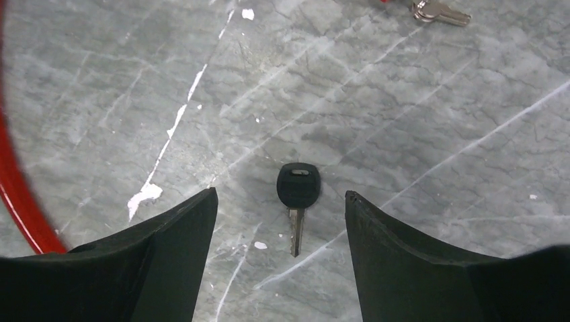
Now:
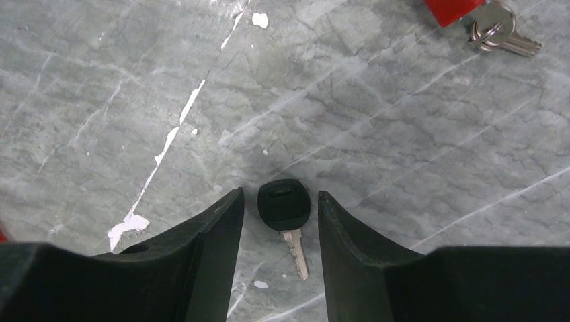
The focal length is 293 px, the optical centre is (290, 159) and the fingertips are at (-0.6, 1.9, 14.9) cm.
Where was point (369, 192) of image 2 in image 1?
[347, 150]
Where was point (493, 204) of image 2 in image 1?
[456, 155]
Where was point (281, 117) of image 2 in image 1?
[268, 89]
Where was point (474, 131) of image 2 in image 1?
[428, 90]
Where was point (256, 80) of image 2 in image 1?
[247, 61]
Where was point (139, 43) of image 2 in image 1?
[156, 39]
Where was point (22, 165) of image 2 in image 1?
[60, 145]
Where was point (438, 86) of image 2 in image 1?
[393, 55]
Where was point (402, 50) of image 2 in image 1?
[360, 29]
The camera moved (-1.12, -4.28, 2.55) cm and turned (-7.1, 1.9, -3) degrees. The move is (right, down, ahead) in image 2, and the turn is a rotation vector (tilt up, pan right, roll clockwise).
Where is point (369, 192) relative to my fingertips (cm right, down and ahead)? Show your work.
In image 1: (347, 150)
Lens distortion: small
Without the rotation = (347, 150) rotated by (7.1, -1.9, 3) degrees = (339, 116)
Disparity in y = 116 - 192 = -76 px
Pixels from centre = 116 - 159 = -43 px
Depth = (focal length × move down - pixels from centre × move ahead) / disparity = (293 × (-4.28) - (-43) × 2.55) / (-76) = (-1254.04 - (-109.65)) / (-76) = -1144.39 / (-76) = 15.1 cm
Right of the camera = (x - centre x) × depth / focal length = (369 - 290) × 15.1 / 293 = 4.1 cm
Down from the camera = (y - centre y) × depth / focal length = (192 - 159) × 15.1 / 293 = 1.7 cm
From the fingertips = (right, down, depth) - fingertips = (4.1, 1.7, 15.1) - (-0.6, 1.9, 14.9) = (4.7, -0.2, 0.2) cm
If I closed now, would that point be between the fingertips? maybe
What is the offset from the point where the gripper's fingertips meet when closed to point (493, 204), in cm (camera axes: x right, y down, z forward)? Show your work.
In image 1: (456, 155)
Lens distortion: small
Without the rotation = (456, 155) rotated by (7.1, -1.9, 3) degrees = (446, 127)
Disparity in y = 127 - 204 = -77 px
Pixels from centre = 127 - 159 = -32 px
Depth = (focal length × move down - pixels from centre × move ahead) / disparity = (293 × (-4.28) - (-32) × 2.55) / (-77) = (-1254.04 - (-81.6)) / (-77) = -1172.44 / (-77) = 15.2 cm
Right of the camera ≈ 10.7 cm
Down from the camera ≈ 2.4 cm
From the fingertips = (right, down, depth) - fingertips = (10.7, 2.4, 15.2) - (-0.6, 1.9, 14.9) = (11.3, 0.5, 0.3) cm
If I closed now, would that point be between the fingertips? no
